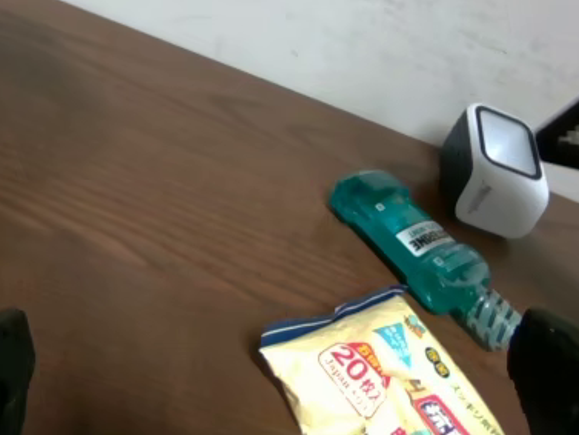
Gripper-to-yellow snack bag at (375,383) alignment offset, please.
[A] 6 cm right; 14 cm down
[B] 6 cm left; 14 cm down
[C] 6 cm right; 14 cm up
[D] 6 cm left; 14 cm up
A
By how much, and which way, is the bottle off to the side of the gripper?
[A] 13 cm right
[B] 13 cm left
A
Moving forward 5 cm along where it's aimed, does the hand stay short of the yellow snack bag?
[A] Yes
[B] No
A
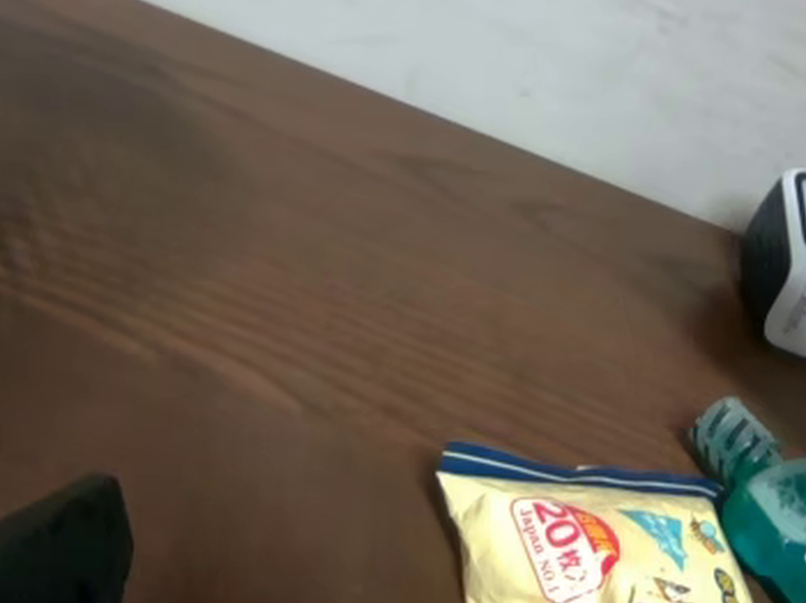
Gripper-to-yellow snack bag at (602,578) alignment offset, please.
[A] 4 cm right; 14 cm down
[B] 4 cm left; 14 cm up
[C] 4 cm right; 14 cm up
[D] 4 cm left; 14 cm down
A
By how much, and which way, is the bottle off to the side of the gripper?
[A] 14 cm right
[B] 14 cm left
A
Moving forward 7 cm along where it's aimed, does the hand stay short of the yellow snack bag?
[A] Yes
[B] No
A
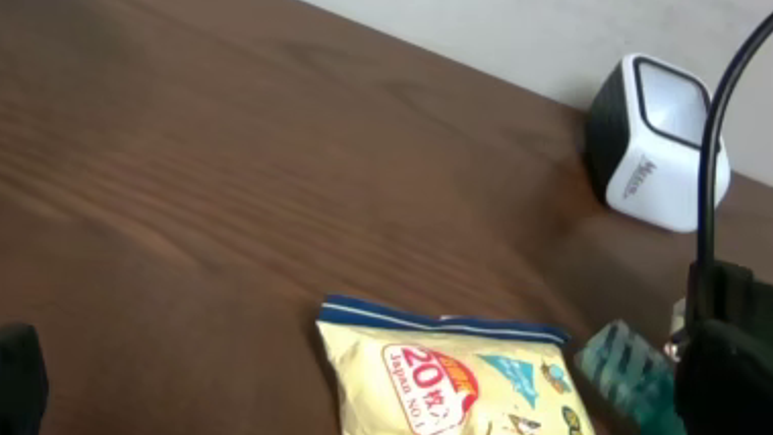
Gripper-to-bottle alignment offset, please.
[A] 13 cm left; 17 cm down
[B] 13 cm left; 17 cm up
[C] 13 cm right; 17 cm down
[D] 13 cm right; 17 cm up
C
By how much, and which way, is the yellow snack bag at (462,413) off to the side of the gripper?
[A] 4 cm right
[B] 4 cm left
A
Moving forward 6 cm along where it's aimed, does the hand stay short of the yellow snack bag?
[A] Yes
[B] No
A
